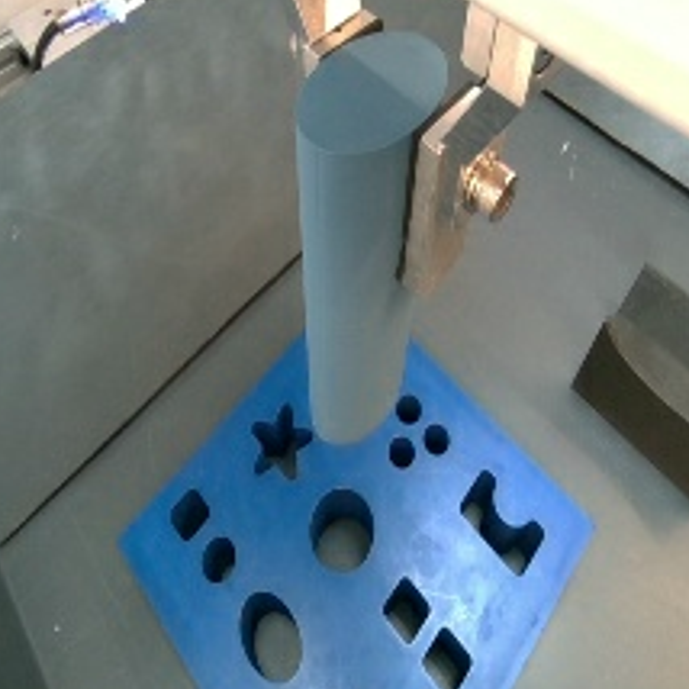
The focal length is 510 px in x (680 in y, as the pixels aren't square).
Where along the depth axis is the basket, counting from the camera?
I can't tell, because I don't see any basket.

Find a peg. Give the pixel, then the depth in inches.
x=362, y=262, 5.2 in

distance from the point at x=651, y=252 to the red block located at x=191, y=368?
I can't find the red block in this picture.

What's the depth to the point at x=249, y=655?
12.8 in.

